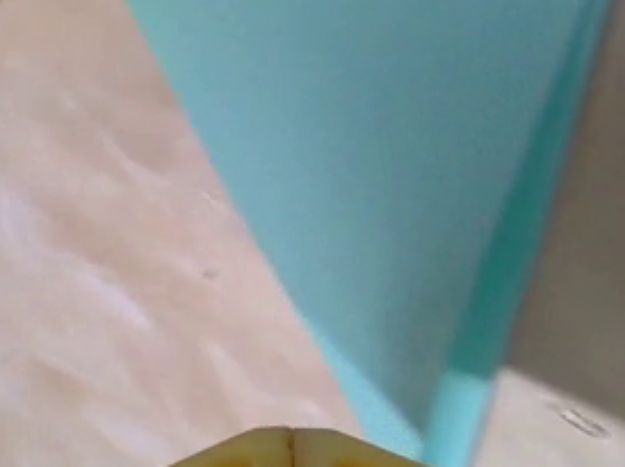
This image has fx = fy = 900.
[request] What's the distance to the spot at x=135, y=269 from the camera position, in mm? Just the number.
[reply] 132
[request] Is the spot at x=411, y=240 less than 50 mm out from the lens? Answer yes or no.
[reply] No
[request] what is distance between the spot at x=363, y=367 and the spot at x=607, y=233
Use mm. Just the number.
[reply] 38
[request] Looking at this photo, what's the depth of the spot at x=598, y=336, in mm? Just the number.
[reply] 104
[request] Need to know the nearer one: the spot at x=363, y=367 or the spot at x=607, y=233.
[reply] spot at x=607, y=233
[request] How far is the spot at x=518, y=78 to the spot at x=598, y=336, in mm? Just the number.
[reply] 31
